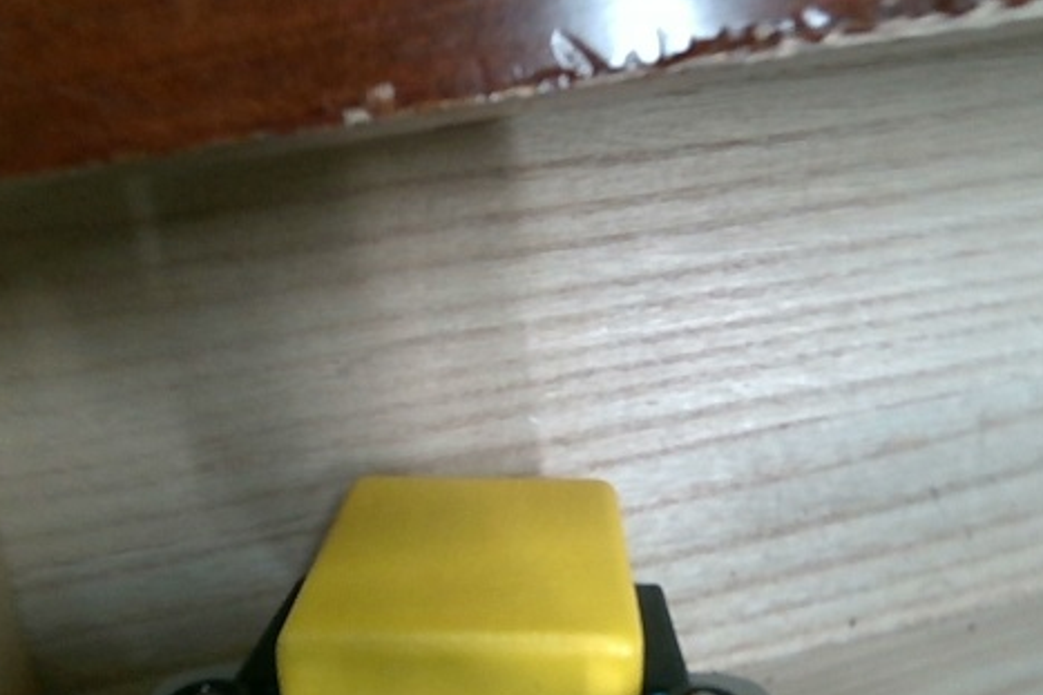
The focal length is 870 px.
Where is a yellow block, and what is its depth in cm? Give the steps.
Position in the image: (458, 646)
Edge pixels: (280, 663), (642, 663)
Size in the image = 642 - 280 = 362 px
Physical size ≈ 4.9 cm
Distance from the camera = focal length × physical size / size in the image = 870 × 4.9 / 362 = 11.8 cm
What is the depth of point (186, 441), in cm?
17.4
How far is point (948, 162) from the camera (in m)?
0.190
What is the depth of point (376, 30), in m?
0.093
